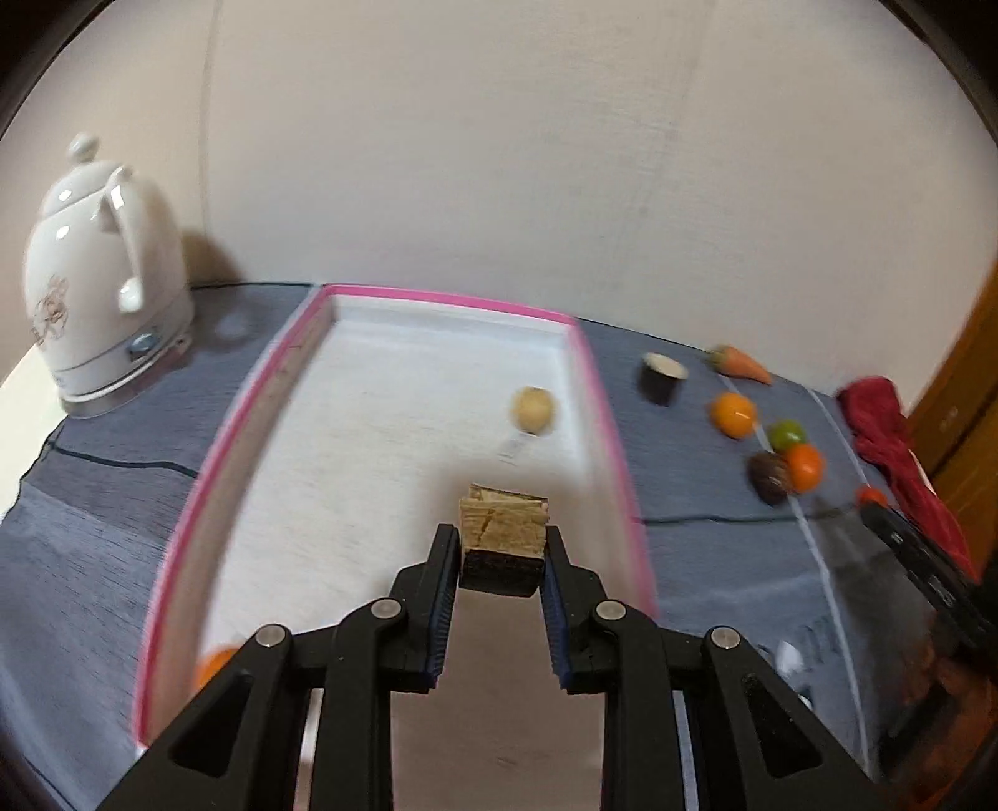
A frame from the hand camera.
Is the small pale round fruit at column 531, row 403 narrower than a width of 4.6cm? Return a boolean.
true

In the photo, is the small pale round fruit at column 531, row 403 right or left of the small orange at column 733, row 412?
left

